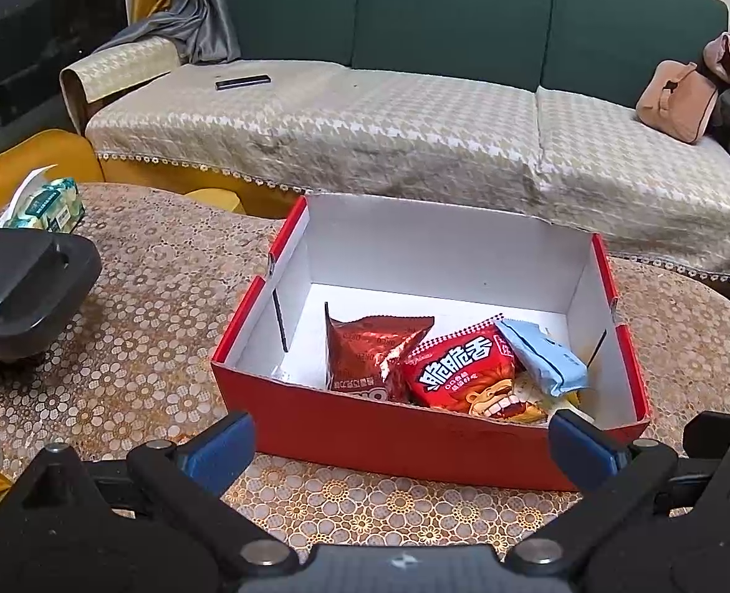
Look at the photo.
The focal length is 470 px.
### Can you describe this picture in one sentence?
An open red box with a white inside holds a few snack packets on a table with a floral cover, with a sofa behind it and dark gripper jaws in the foreground.

### 0.2 m — is the light blue packet at pixel <545, 356> closer than that to the camera? Write 1 for yes and 0 for no.
0

### How far is the sofa at pixel <439, 131> from where the picture was taken?
0.949 m.

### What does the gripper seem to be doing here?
Packing or unpacking snacks

### Calculate the distance from the point at <91, 434> to the red snack packet at pixel <467, 375>.
0.327 m.

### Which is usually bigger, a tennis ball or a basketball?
A basketball

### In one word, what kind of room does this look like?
Lounge

